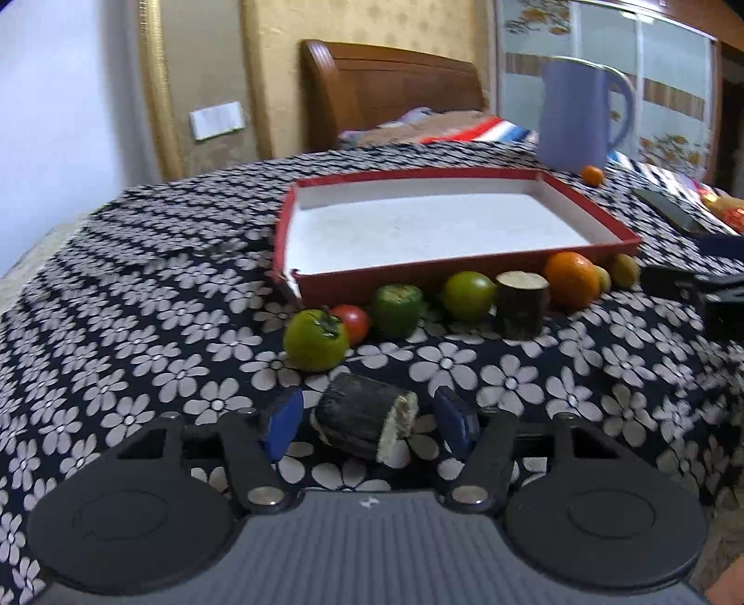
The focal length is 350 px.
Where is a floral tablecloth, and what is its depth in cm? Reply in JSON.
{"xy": [139, 326], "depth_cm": 23.8}
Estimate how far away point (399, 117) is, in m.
1.47
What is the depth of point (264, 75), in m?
0.97
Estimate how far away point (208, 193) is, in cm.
50.0
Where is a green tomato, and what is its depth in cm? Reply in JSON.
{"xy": [315, 342], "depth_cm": 17.5}
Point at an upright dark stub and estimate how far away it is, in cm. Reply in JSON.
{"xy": [521, 302], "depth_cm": 19.1}
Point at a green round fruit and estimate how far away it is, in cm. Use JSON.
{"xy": [469, 296], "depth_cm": 21.0}
